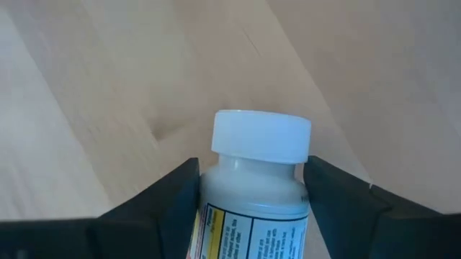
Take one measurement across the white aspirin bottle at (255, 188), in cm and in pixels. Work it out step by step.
Actual span ~ 4.1 cm
Endpoints: (200, 181), (306, 195)
Span in pixels = sqrt((306 - 200)**2 + (195 - 181)**2) = 107 px
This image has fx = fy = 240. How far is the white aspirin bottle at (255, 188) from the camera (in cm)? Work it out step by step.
Depth = focal length * actual span / span in pixels = 240 * 4.1 / 107 = 9.2 cm
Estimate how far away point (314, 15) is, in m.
0.11
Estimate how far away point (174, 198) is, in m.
0.07
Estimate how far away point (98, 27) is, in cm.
12.1
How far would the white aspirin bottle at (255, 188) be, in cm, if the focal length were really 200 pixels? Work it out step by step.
Depth = focal length * actual span / span in pixels = 200 * 4.1 / 107 = 7.7 cm
